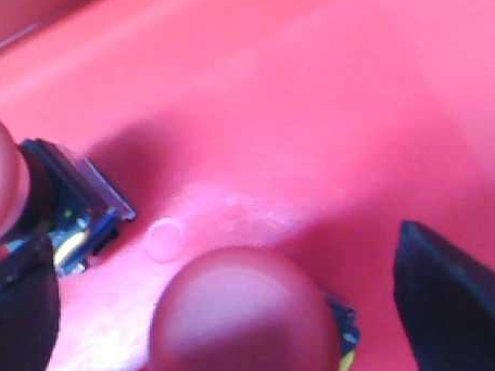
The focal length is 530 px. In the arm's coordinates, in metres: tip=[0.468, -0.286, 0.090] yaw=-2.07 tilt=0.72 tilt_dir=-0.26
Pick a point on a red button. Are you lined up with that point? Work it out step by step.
Red button: at (241, 321)
Where the gripper would land, going straight down: (233, 271)
Error right in the picture ≈ 0.004 m
Error up in the picture ≈ -0.009 m
Picture right, in the arm's axes = (cos(yaw), sin(yaw)) = (cos(-2.07), sin(-2.07)) = (-0.479, -0.878)
Picture up, in the arm's axes = (-sin(yaw), cos(yaw)) = (0.878, -0.479)
Move = error right × picture right + error up × picture up = 0.004 × (-0.479, -0.878) + (-0.009) × (0.878, -0.479) = (-0.010, 0.001) m
New position = tip + move = (0.468, -0.286) + (-0.010, 0.001) = (0.458, -0.285) m
Distance to move = √((-0.010)² + 0.001²) = 0.010 m
Lined up (within 0.02 m)? 0.010 < 0.02, so yes
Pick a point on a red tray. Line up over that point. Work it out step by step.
Red tray: at (332, 61)
Where the gripper would land, going straight down: (233, 271)
Error right in the picture ≈ 0.026 m
Error up in the picture ≈ 0.076 m
Picture right, in the arm's axes = (cos(yaw), sin(yaw)) = (cos(-2.07), sin(-2.07)) = (-0.479, -0.878)
Picture up, in the arm's axes = (-sin(yaw), cos(yaw)) = (0.878, -0.479)
Move = error right × picture right + error up × picture up = 0.026 × (-0.479, -0.878) + 0.076 × (0.878, -0.479) = (0.054, -0.059) m
New position = tip + move = (0.468, -0.286) + (0.054, -0.059) = (0.522, -0.345) m
Distance to move = √(0.054² + (-0.059)²) = 0.080 m
Lined up already (within 0.02 m)? 0.080 ≥ 0.02, so no
